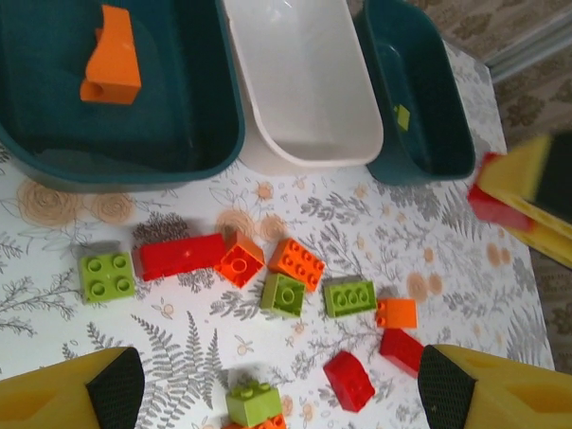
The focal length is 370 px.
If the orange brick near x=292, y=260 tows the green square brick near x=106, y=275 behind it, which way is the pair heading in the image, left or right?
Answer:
right
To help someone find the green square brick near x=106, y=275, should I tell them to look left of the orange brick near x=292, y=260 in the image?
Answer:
yes
